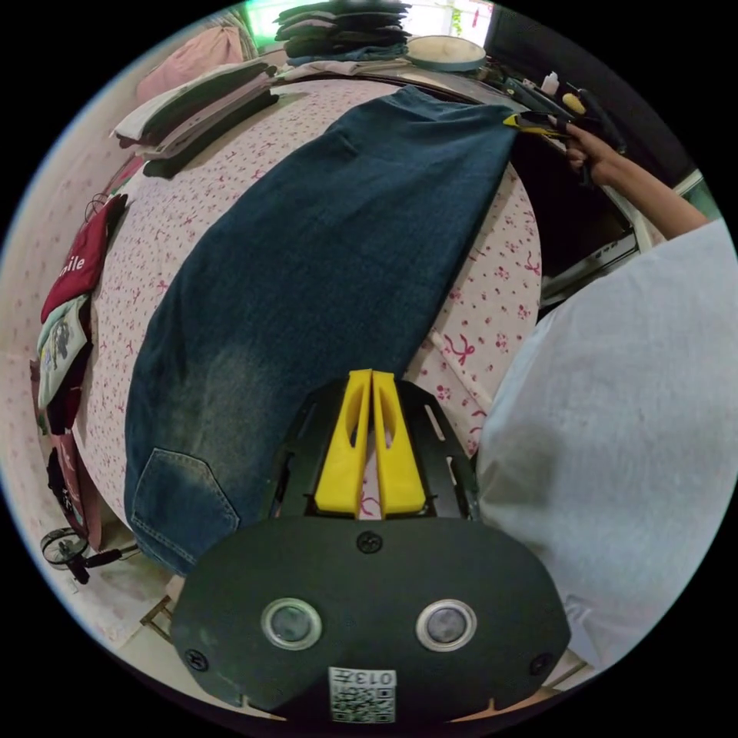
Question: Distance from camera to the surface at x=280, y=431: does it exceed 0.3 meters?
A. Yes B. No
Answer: B. No

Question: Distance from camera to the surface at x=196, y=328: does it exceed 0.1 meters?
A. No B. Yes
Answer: B. Yes

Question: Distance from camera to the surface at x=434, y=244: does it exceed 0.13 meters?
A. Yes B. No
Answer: A. Yes

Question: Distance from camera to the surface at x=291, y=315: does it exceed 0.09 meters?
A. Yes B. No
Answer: A. Yes

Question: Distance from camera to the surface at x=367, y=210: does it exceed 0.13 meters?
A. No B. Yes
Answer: B. Yes

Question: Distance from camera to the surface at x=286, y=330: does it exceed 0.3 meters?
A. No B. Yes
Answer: A. No

